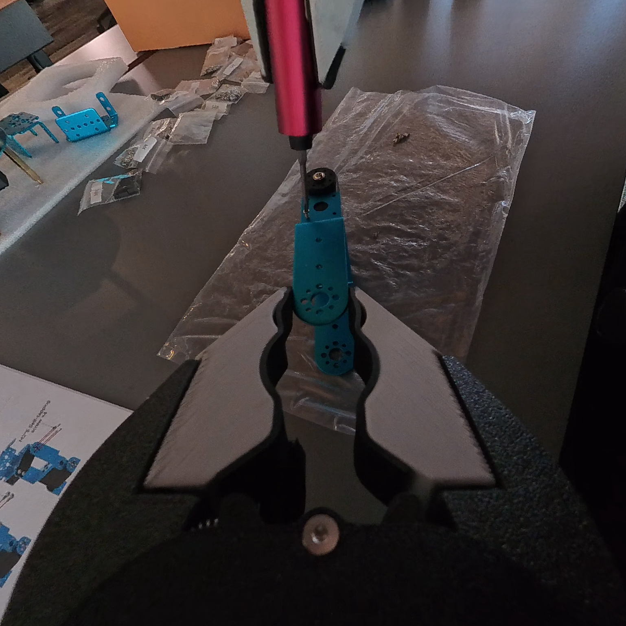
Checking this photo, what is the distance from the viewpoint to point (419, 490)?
62mm

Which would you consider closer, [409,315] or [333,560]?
[333,560]

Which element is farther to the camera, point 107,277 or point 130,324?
point 107,277

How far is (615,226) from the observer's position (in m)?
0.20

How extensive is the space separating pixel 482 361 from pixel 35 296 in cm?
32.3

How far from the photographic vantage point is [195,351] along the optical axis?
21.0cm

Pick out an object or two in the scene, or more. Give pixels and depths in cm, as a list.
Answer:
- perforated blue metal bracket [320, 270]: 15.2 cm

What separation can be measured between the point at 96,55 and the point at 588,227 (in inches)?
27.08

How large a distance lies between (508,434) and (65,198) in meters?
0.41

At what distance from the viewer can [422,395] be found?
0.263 feet

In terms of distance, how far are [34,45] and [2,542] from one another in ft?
4.51

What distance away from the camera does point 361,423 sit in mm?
74

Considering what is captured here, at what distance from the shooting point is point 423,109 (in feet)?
0.98

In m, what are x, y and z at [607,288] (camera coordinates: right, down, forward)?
(0.166, -0.013, 0.177)

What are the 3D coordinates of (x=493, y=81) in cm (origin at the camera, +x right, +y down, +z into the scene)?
(16.7, -21.3, 30.2)

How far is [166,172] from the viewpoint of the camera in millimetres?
322

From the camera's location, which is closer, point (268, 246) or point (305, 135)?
point (305, 135)

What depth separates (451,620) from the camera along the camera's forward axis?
4.1 centimetres
